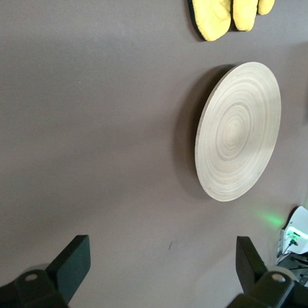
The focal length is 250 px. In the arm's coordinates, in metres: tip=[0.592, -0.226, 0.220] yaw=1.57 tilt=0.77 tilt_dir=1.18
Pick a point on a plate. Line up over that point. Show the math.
Plate: at (239, 132)
Where the gripper would land: (55, 162)
Offset right in the image ≈ 0.381 m
Offset up in the image ≈ -0.030 m, after correcting for the viewing angle (in raw pixels, the point is above the landing spot)
Image right, in the arm's axes = (cos(yaw), sin(yaw)) = (cos(1.57), sin(1.57)) = (0.001, 1.000)
Image up, in the arm's axes = (-sin(yaw), cos(yaw)) = (-1.000, 0.001)
Move = offset right * image right + offset up * image up = 0.381 * (0.001, 1.000) + (-0.030) * (-1.000, 0.001) = (0.030, 0.381) m
New position = tip + move = (0.592, -0.226) + (0.030, 0.381) = (0.622, 0.155) m
Length of the move = sqrt(0.030^2 + 0.381^2) = 0.382 m
Lined up already (within 0.02 m)? 0.382 >= 0.02, so no
